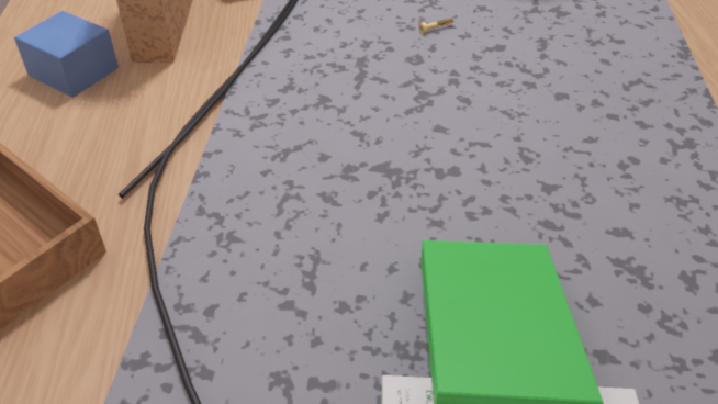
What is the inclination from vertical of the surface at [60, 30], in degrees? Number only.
90
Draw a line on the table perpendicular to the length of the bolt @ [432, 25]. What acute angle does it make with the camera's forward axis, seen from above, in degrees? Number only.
24
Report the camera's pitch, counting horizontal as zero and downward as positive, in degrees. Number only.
46
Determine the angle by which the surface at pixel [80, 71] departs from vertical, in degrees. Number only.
0
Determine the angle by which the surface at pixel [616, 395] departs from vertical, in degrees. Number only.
90
